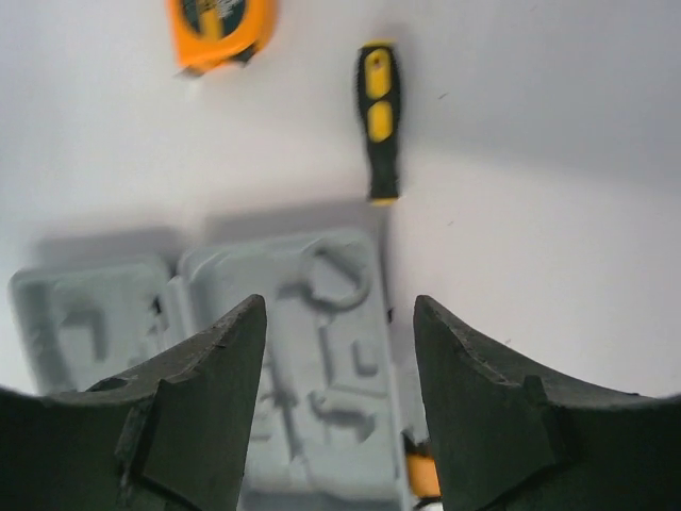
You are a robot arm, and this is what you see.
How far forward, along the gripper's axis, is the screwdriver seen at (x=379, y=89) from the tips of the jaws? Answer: The fingertips would come level with the screwdriver seen at (x=379, y=89) after a forward move of 114mm.
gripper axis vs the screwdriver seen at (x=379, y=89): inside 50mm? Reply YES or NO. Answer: YES
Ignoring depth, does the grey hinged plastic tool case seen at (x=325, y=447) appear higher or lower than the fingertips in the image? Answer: The grey hinged plastic tool case seen at (x=325, y=447) is lower in the image.
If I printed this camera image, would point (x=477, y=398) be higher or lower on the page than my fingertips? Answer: In the camera image, point (x=477, y=398) appears lower than the fingertips.
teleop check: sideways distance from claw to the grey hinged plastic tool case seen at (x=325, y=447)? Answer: Measured left/right from the fingertips, the grey hinged plastic tool case seen at (x=325, y=447) sits 11mm left.
